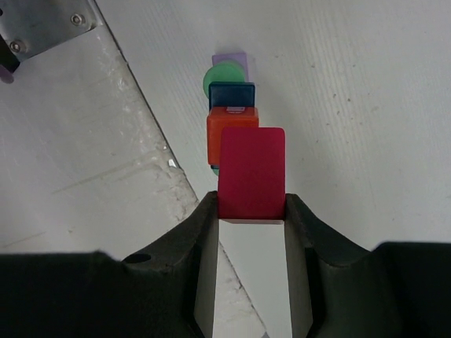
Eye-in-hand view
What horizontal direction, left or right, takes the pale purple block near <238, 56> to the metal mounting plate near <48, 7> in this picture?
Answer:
Left
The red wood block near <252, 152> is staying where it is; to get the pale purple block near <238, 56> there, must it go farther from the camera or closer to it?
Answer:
Closer
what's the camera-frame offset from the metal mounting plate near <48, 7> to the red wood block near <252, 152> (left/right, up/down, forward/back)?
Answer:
Right 0.173 meters, down 0.122 meters, back 0.116 meters
